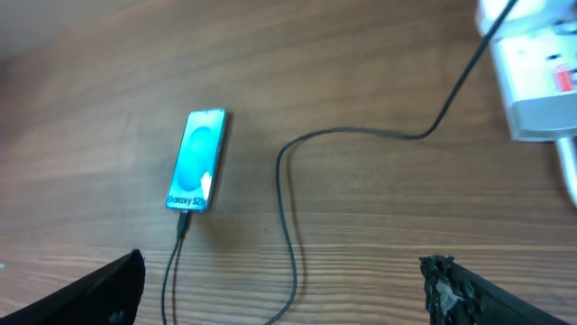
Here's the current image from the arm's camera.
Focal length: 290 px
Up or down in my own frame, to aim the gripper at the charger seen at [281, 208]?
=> down
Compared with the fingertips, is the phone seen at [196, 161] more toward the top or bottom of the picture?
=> top
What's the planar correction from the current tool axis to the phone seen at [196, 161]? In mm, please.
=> left by 124 mm and down by 94 mm
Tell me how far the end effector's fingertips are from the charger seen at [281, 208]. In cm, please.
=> 23.6 cm
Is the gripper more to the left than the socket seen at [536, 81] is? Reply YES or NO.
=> YES
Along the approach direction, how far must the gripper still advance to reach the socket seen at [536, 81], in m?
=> 0.195 m
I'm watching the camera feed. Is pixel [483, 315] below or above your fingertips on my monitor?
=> below
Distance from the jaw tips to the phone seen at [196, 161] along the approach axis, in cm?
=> 29.1 cm
